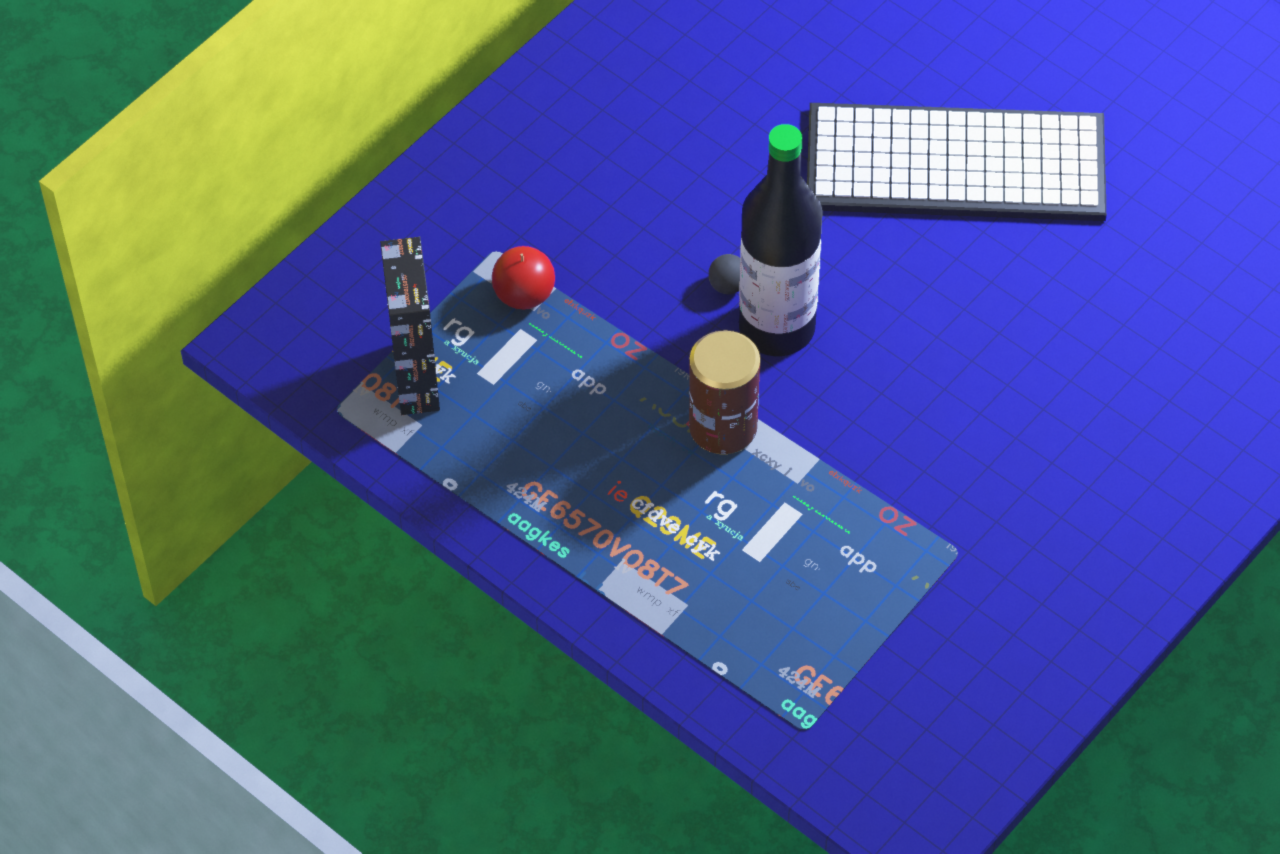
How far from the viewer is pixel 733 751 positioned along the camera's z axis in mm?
3194

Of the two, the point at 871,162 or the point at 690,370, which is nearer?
the point at 690,370

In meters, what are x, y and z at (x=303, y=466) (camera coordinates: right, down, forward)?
(-0.396, 0.047, 4.121)

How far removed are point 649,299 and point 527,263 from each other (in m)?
0.133

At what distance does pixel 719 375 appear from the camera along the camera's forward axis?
326.9cm

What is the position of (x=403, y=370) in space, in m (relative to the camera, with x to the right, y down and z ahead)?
(-0.225, -0.054, 3.329)

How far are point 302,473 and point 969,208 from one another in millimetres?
990

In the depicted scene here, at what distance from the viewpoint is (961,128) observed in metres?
3.561

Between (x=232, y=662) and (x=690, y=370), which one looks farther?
(x=232, y=662)

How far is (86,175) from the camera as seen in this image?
133.44 inches

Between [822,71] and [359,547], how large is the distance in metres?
0.848

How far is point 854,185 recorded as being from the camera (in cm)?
352.2

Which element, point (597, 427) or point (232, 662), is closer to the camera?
point (597, 427)

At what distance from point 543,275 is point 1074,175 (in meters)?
0.554

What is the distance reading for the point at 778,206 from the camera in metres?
3.252

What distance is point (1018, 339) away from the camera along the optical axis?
3.439 meters

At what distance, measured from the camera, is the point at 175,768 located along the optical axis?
10.057ft

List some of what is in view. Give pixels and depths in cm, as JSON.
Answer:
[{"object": "bottle", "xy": [780, 252], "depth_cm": 328.5}, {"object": "can", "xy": [724, 392], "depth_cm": 327.1}]
